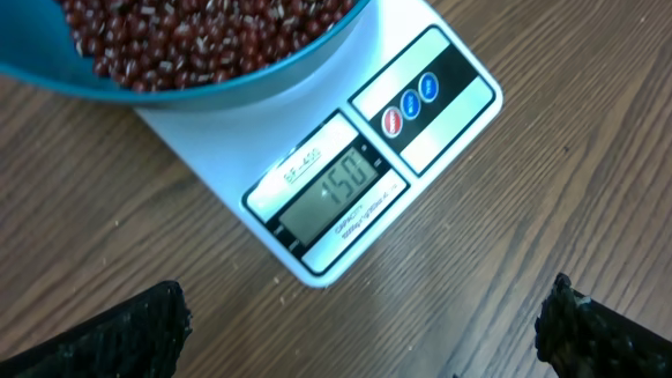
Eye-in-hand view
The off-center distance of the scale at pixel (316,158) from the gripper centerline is 2.7 cm to the left.
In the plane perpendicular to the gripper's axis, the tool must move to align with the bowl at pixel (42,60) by 11.9 cm to the left and 4.9 cm up.
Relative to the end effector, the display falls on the left.
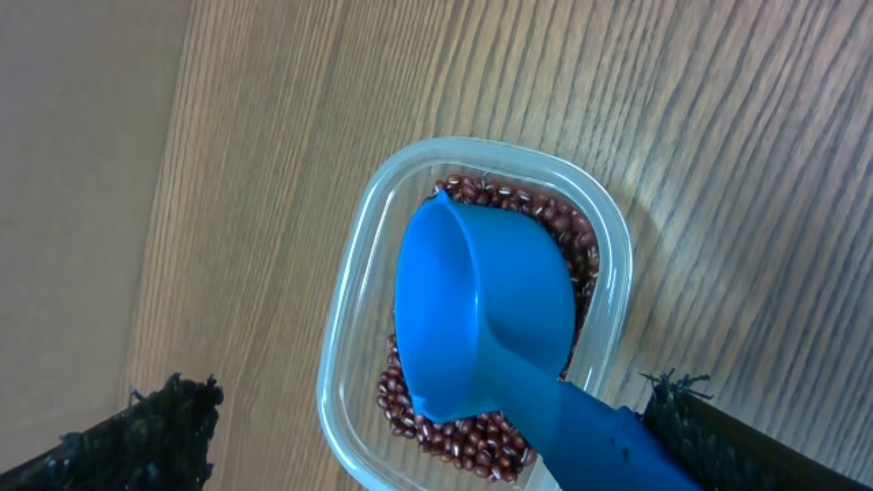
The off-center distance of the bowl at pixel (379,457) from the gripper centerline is 2.5 cm to the left.
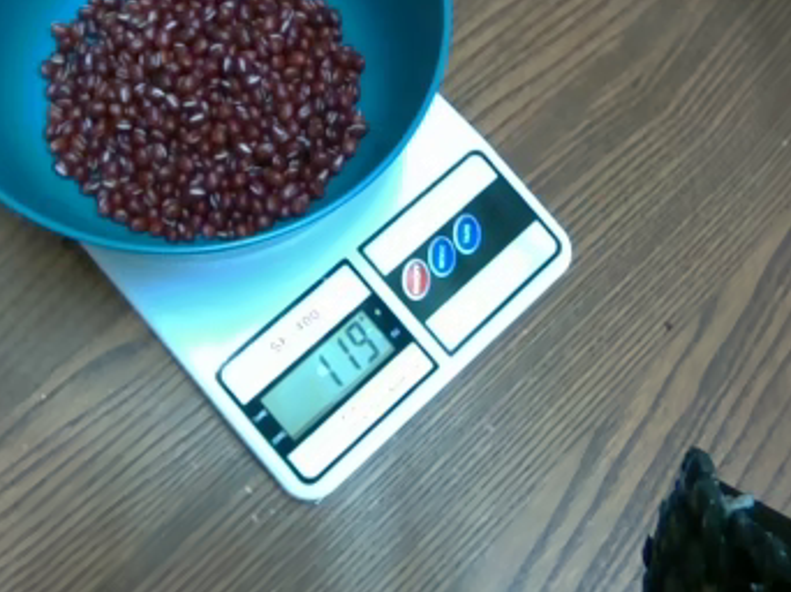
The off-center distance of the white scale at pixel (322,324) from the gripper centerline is 0.4 cm to the right.
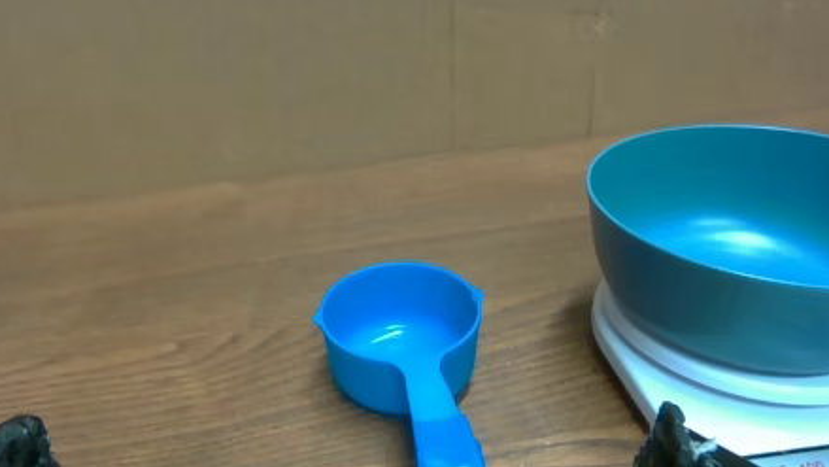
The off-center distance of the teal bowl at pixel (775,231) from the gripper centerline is 24.6 cm to the right.
